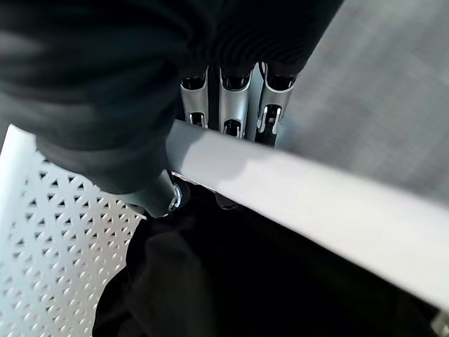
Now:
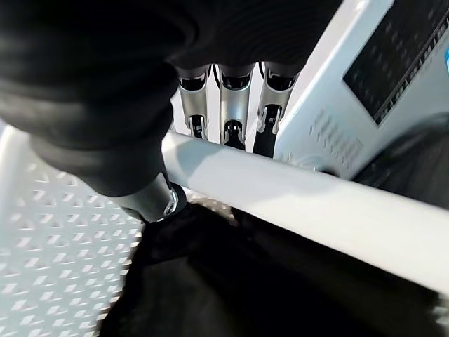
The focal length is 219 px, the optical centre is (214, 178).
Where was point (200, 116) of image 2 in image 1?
on the gripper
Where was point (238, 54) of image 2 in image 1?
on the gripper
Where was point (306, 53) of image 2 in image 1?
on the gripper
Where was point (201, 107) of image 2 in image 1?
moved
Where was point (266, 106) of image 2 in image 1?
on the gripper
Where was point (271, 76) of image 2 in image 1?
on the gripper
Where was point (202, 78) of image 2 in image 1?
on the gripper
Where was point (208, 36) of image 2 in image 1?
on the gripper
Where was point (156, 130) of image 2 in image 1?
on the gripper
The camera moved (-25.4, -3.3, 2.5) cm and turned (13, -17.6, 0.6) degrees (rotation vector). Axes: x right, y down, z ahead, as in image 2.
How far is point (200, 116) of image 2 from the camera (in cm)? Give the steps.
In image 1: it moves with the camera, so can't triangulate
Depth by eye ≈ 14.3 cm
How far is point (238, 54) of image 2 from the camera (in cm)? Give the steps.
In image 1: it moves with the camera, so can't triangulate
Depth by eye ≈ 8.1 cm
